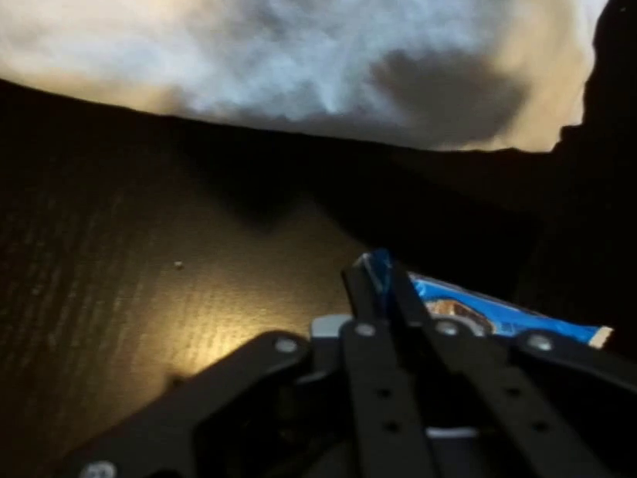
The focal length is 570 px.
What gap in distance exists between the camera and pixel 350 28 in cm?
24.5

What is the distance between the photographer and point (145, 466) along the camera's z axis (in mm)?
86

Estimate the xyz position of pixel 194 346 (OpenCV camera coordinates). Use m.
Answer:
(-0.062, 0.054, 0.279)

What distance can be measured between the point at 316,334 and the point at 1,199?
195 millimetres

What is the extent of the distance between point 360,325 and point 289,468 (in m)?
0.035

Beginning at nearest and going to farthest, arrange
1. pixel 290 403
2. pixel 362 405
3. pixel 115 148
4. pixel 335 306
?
pixel 362 405, pixel 290 403, pixel 115 148, pixel 335 306

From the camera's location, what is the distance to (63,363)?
27.3cm

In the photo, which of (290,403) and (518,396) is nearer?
(518,396)

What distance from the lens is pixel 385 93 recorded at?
248mm

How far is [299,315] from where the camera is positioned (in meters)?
0.281

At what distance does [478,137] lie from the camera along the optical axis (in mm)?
262

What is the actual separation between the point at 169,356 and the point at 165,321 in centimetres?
1.8

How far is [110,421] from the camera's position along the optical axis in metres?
0.281

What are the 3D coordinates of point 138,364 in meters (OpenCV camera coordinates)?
(-0.090, 0.063, 0.278)

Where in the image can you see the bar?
(511, 318)

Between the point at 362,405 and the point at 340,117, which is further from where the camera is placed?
the point at 340,117

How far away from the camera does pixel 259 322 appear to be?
28.0 centimetres

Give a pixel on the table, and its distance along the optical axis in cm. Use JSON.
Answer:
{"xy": [32, 281], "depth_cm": 26.5}

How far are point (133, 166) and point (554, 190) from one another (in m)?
0.202
